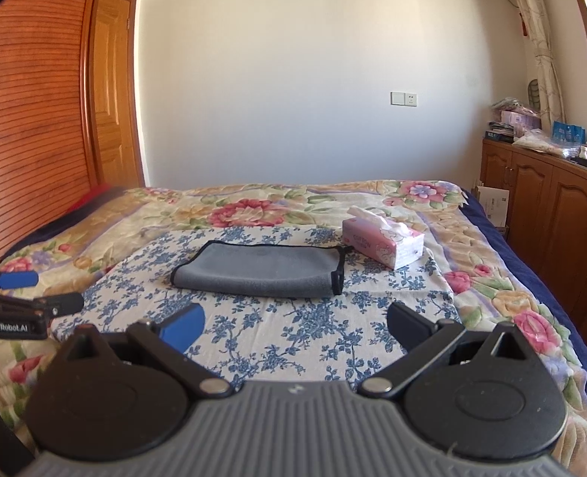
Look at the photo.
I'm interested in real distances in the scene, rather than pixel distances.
Can you measure the spot at pixel (153, 264) to the spot at pixel (404, 16)?
1.92 meters

Judging by depth only, is the spot at pixel (383, 246) nearer to the viewer than the spot at pixel (354, 469)?
no

Camera distance of the spot at pixel (202, 48)?
1.53 meters

For this image, is the camera closer to the spot at pixel (326, 93) or not, when compared with the spot at pixel (153, 264)?
no

